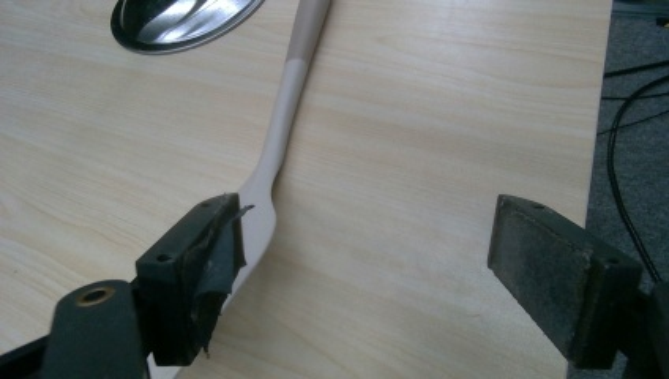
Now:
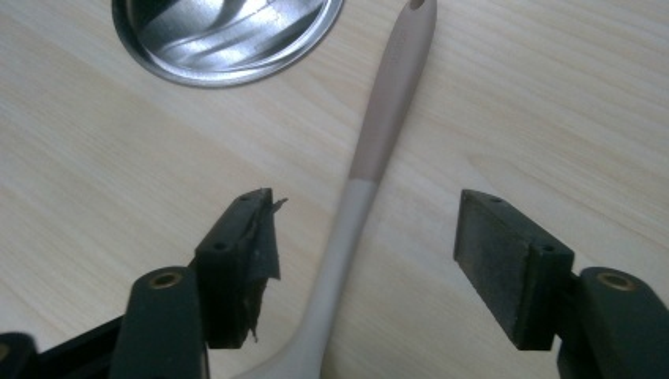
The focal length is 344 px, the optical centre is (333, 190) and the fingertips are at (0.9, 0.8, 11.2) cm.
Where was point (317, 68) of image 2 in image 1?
[260, 21]
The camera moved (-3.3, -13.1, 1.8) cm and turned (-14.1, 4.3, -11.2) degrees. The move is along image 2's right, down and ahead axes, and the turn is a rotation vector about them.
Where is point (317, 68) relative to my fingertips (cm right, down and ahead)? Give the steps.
Match in image 1: (260, 21)
Lens distortion: small
Without the rotation = (260, 21) rotated by (14.1, -4.3, 11.2) degrees = (267, -123)
Disparity in y = -123 - 68 = -191 px
Pixels from centre = -123 - 190 = -313 px
Depth = (focal length * move down - pixels from centre * move ahead) / disparity = (344 * (-13.1) - (-313) * 1.8) / (-191) = (-4506.4 - (-563.4)) / (-191) = -3943 / (-191) = 20.6 cm
Right of the camera = (x - centre x) * depth / focal length = (317 - 333) * 20.6 / 344 = -1.0 cm
Down from the camera = (y - centre y) * depth / focal length = (68 - 190) * 20.6 / 344 = -7.3 cm
From the fingertips = (right, down, depth) - fingertips = (-1.0, -7.3, 20.6) - (0.9, 0.8, 11.2) = (-1.9, -8.1, 9.4) cm
Between the fingers? no
